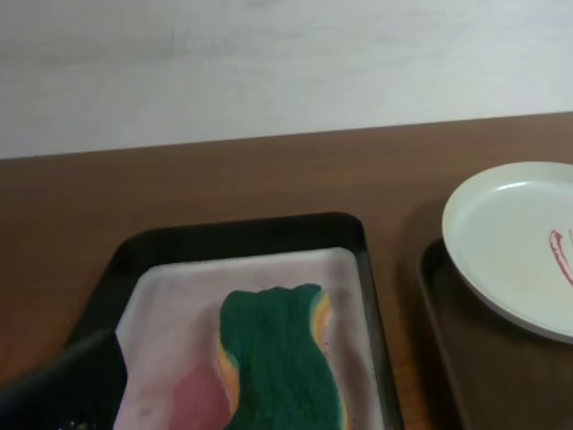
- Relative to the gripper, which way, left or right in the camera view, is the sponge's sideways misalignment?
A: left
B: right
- A
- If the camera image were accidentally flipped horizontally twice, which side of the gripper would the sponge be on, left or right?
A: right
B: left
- B
